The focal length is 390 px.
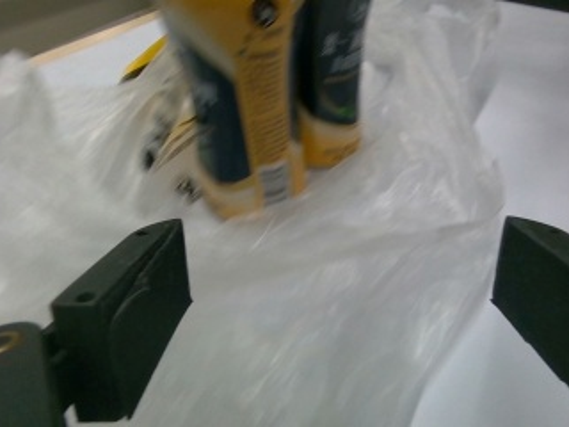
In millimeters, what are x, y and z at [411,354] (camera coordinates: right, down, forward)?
(57, 63, 169)

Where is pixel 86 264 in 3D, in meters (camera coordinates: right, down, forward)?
(-0.104, 0.027, 0.207)

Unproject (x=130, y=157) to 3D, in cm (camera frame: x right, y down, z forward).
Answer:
(-9.9, -3.6, 25.5)

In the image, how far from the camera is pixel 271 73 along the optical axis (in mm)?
164

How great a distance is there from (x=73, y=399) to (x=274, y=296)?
0.397ft

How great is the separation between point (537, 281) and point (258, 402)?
0.12 m

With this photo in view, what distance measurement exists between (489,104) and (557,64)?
0.351 ft

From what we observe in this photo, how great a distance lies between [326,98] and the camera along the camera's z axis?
0.22 meters

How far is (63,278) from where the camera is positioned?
202 millimetres

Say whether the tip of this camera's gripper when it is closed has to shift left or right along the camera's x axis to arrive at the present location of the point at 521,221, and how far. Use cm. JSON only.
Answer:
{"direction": "right", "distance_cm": 4.2}

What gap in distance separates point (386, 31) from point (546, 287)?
363 millimetres

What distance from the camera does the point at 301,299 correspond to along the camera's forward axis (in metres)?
0.18

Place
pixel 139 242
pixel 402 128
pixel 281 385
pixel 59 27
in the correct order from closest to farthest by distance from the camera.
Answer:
pixel 139 242, pixel 281 385, pixel 402 128, pixel 59 27

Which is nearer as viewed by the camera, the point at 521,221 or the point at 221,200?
the point at 521,221

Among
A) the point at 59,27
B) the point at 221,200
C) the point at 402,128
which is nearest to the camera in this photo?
the point at 221,200

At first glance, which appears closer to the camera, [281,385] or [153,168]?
[281,385]

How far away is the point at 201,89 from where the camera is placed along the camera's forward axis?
0.552 ft

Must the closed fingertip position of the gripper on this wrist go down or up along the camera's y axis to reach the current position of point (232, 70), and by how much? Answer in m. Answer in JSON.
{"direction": "up", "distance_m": 0.066}

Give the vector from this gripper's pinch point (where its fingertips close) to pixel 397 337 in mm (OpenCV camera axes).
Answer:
(37, 49, 62)

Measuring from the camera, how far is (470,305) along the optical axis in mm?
186

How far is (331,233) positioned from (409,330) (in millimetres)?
64

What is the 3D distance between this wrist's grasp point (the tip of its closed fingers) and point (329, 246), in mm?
95

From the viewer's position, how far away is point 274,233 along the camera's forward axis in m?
0.21

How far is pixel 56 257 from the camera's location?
21.0cm

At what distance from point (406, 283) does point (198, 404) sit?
0.365ft

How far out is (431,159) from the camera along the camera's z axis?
25.8 centimetres

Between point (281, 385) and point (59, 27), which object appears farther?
point (59, 27)
